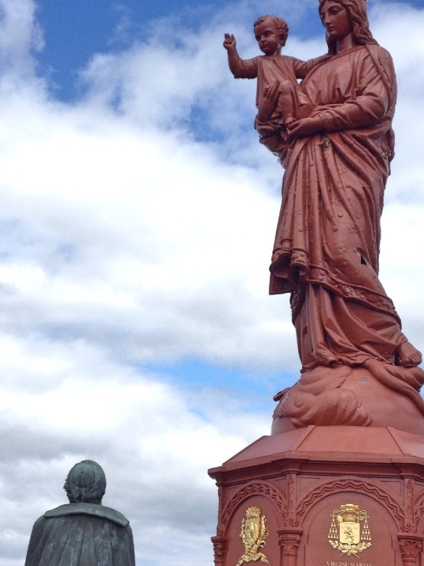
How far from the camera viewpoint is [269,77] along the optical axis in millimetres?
19079

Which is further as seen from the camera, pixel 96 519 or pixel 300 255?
pixel 300 255

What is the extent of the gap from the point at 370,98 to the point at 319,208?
7.65ft

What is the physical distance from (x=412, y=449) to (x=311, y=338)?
292 cm

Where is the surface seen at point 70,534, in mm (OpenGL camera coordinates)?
(-1026, -1825, -6813)

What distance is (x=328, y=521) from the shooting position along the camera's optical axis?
14683 mm

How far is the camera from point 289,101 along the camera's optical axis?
18.4 m

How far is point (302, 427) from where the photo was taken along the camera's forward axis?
1604 centimetres

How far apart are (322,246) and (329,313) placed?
132 cm

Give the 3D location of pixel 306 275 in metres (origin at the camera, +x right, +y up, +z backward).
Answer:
(1.74, 0.13, -17.33)

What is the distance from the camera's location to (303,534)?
48.0 feet

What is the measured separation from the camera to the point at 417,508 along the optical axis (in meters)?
14.7

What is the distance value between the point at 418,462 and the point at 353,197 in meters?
5.42

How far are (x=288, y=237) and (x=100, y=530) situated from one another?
11356 millimetres

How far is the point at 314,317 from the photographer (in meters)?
17.2

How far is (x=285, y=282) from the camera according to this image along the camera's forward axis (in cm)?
1816

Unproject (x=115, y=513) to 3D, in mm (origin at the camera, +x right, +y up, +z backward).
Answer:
(-719, -1712, -6980)

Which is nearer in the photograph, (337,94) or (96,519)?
(96,519)

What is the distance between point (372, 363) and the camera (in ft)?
54.4

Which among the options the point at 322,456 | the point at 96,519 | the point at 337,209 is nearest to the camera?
the point at 96,519

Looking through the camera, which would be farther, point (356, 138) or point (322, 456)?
point (356, 138)

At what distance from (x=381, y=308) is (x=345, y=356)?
124 centimetres

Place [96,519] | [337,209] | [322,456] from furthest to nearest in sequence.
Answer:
[337,209] → [322,456] → [96,519]
